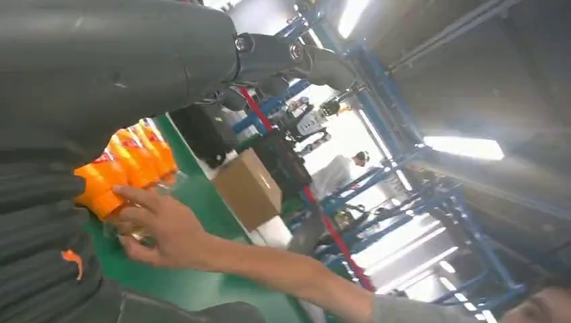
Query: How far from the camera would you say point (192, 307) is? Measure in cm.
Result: 45.3
